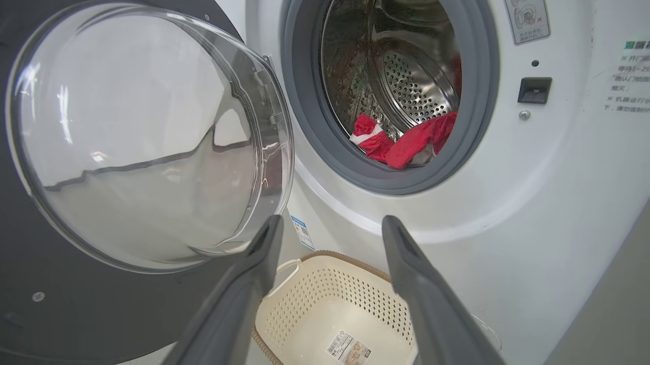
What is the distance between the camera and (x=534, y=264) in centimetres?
26.5

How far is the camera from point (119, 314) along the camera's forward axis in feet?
0.738

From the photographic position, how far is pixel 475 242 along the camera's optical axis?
1.009 feet

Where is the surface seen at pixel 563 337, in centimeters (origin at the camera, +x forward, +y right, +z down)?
(28.3, 28.8, 18.8)

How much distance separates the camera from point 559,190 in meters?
0.216

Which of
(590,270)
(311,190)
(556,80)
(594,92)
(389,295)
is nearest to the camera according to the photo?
(594,92)

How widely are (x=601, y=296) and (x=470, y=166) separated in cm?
17.8

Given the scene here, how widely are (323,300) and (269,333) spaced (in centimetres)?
14.6

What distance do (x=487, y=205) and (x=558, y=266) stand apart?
0.289ft

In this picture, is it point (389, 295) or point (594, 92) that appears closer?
point (594, 92)

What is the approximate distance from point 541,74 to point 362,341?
1.667ft

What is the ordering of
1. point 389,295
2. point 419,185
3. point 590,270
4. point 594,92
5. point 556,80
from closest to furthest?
point 594,92
point 556,80
point 590,270
point 419,185
point 389,295

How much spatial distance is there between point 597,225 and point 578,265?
5.2cm

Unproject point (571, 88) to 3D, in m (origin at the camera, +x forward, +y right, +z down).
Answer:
(0.187, 0.195, -0.074)

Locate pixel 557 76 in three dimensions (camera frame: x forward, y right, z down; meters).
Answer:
(0.193, 0.189, -0.086)

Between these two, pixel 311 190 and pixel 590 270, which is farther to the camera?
pixel 311 190

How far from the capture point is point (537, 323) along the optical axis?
11.84 inches

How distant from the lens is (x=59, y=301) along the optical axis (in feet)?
0.614

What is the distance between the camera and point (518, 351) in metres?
0.345

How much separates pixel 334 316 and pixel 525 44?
1.839 ft

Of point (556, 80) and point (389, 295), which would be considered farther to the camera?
point (389, 295)

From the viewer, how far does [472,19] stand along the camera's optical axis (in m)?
0.215

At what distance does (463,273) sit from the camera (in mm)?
347
